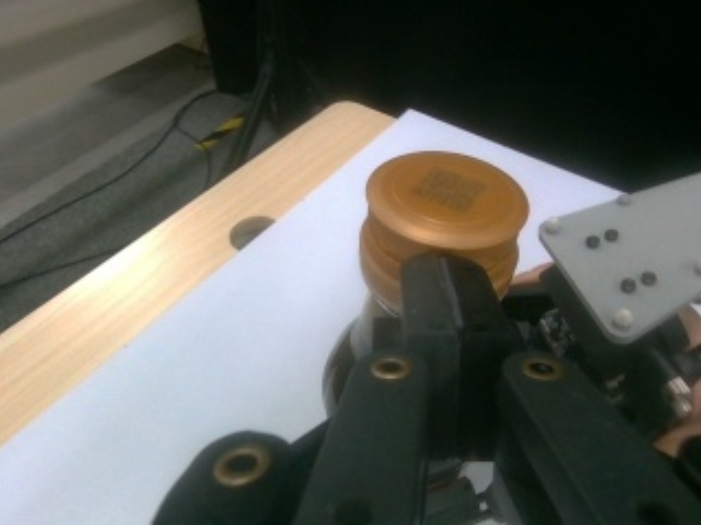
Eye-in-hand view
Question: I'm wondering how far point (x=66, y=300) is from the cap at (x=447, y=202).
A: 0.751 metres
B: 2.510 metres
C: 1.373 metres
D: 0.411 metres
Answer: D

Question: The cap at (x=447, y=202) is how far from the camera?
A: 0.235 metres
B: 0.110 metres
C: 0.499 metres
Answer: B

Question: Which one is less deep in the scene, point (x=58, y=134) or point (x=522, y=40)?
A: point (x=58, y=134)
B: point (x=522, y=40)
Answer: B

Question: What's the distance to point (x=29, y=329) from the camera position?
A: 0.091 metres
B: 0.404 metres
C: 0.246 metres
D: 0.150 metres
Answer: B

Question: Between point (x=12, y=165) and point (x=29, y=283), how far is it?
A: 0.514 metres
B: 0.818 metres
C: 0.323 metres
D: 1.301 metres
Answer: A

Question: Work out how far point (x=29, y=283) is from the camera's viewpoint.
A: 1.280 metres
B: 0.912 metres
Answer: A

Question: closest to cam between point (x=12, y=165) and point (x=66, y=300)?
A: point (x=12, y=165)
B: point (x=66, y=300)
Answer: B

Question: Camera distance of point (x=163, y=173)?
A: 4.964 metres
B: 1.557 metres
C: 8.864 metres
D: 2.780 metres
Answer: B

